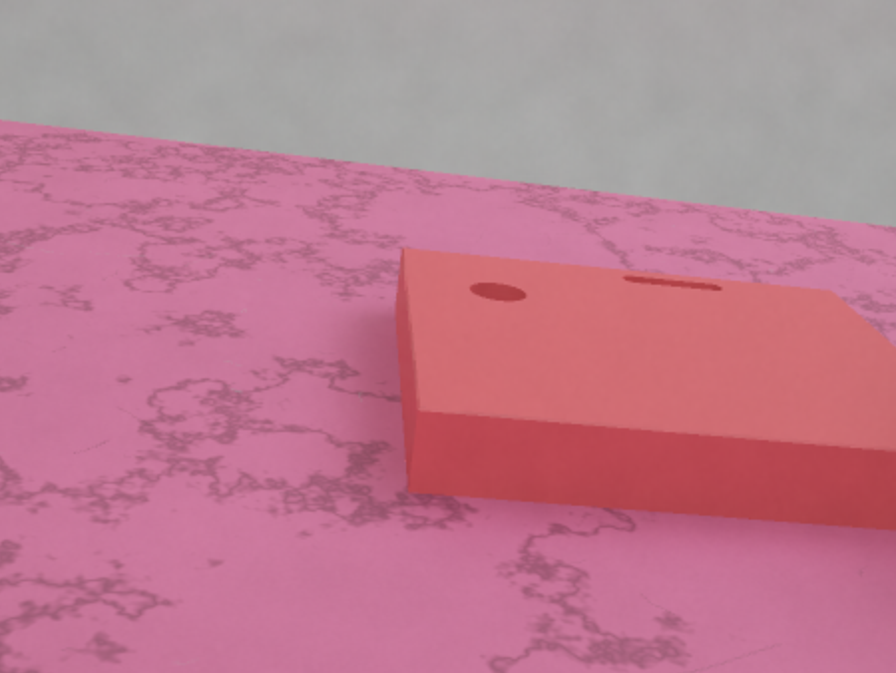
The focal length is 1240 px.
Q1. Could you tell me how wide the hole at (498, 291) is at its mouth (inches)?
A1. 0.6 in

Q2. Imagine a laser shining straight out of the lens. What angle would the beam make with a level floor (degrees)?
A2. 19 deg

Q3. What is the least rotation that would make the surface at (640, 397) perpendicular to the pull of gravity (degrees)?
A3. 0 deg

